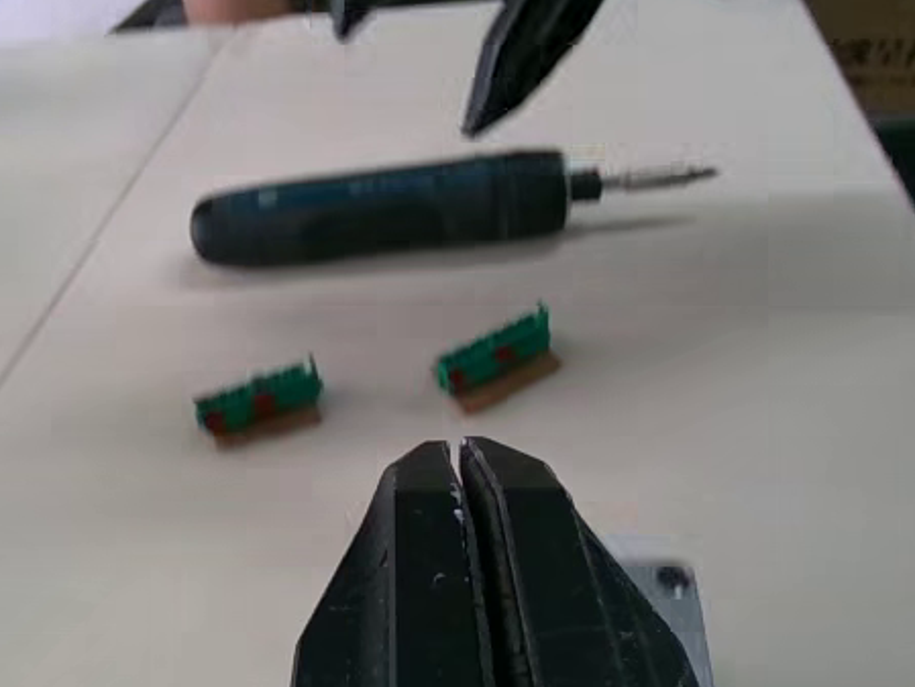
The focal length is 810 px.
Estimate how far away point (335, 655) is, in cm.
6.3
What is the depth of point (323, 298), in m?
0.361
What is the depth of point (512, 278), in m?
0.352
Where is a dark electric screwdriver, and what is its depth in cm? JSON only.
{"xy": [514, 194], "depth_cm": 34.8}
